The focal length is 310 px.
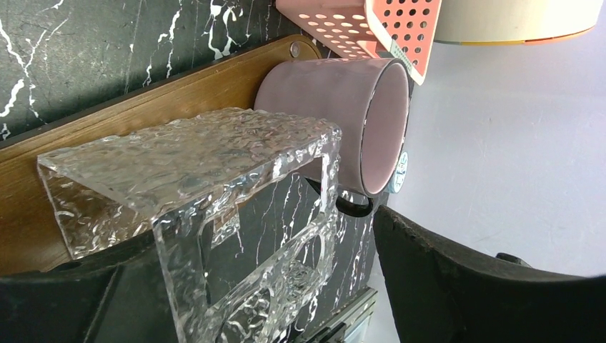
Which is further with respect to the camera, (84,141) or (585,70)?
(585,70)

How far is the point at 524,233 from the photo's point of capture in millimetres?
608

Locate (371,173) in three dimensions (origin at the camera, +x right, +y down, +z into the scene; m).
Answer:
(0.054, -0.001, 0.227)

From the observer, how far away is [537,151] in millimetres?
602

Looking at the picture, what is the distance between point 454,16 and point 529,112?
300mm

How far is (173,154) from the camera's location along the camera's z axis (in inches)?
4.61

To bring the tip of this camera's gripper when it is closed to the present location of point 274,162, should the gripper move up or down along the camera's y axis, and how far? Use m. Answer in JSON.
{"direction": "up", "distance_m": 0.022}

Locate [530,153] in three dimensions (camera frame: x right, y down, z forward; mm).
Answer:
(465, -42, 608)

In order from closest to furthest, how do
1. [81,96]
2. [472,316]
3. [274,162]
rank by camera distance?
[472,316]
[274,162]
[81,96]

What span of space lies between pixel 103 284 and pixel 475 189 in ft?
2.374

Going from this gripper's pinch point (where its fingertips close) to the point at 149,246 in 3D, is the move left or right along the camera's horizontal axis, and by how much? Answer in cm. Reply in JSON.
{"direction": "left", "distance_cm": 4.1}

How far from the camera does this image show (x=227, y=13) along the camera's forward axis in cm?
21.2

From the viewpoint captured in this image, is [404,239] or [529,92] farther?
[529,92]

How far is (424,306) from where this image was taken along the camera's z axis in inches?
3.60

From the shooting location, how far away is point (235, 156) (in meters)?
0.115

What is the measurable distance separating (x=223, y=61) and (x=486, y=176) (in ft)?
2.104

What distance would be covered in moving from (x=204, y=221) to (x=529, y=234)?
71.5 cm

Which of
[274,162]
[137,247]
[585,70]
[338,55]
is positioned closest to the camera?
[137,247]

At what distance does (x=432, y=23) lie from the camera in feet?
1.187

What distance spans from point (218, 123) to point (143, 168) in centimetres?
6.3

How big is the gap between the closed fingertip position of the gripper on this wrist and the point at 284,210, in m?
0.185

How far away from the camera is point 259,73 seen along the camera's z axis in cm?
21.3

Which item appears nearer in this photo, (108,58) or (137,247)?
(137,247)

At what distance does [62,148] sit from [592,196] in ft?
2.537

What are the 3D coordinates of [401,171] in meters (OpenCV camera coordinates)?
(0.148, -0.005, 0.436)

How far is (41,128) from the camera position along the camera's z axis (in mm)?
123

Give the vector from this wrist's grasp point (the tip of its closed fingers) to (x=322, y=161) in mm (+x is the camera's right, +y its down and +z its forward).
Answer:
(15, -24, 1)
